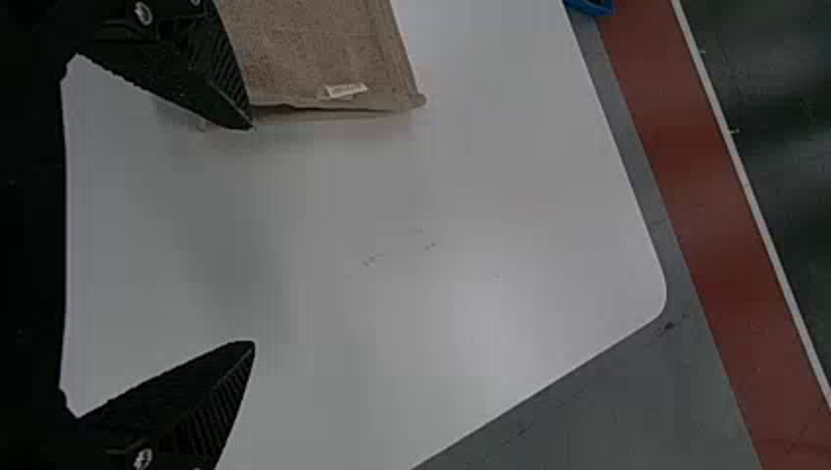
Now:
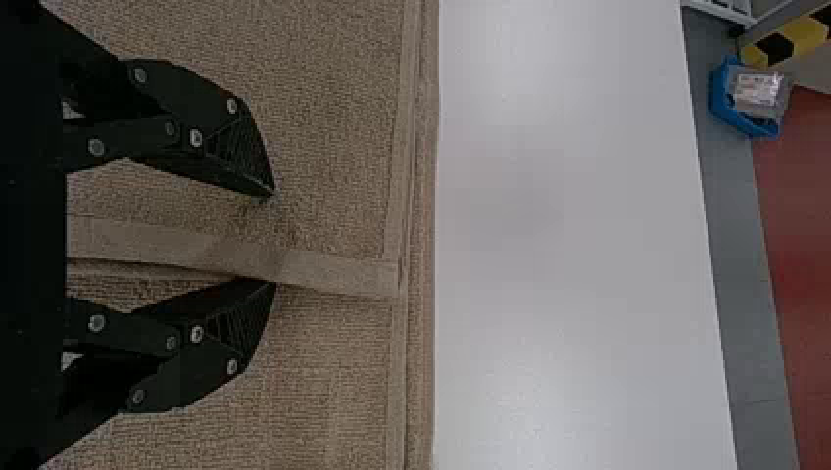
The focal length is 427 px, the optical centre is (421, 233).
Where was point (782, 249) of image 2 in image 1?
[640, 105]
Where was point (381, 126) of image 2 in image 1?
out of view
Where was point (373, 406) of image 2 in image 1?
[375, 55]
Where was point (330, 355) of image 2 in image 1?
[339, 25]
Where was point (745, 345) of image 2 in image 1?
[631, 186]
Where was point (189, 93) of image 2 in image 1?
out of view
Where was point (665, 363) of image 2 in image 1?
[546, 54]
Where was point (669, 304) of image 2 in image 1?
[540, 19]
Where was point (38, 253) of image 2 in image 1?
on the gripper
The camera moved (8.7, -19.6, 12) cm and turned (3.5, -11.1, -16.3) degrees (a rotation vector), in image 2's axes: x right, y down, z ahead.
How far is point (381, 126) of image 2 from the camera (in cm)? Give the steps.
In image 1: out of view, so can't triangulate
Estimated depth ≈ 22.9 cm
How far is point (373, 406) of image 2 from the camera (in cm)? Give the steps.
In image 1: (375, 55)
Lens distortion: small
With the camera's turn undone = (375, 55) rotated by (-3.5, 11.1, 16.3) degrees = (505, 89)
Shift in y = 89 − 406 = -317 px
Pixels from centre = 89 − 233 = -144 px
Depth = (focal length × move down − pixels from centre × move ahead) / shift = (427 × (-19.6) − (-144) × 12) / (-317) = (-8369.2 − (-1728)) / (-317) = -6641.2 / (-317) = 21.0 cm
